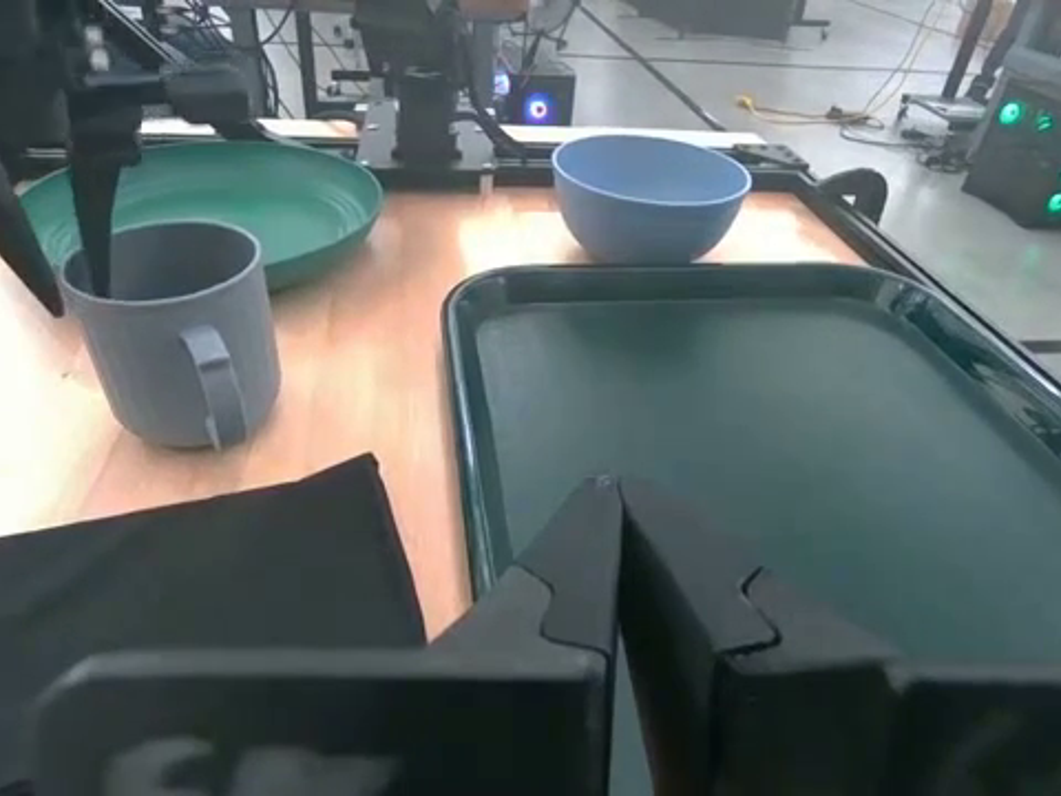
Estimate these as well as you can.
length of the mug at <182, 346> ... 4.5 in
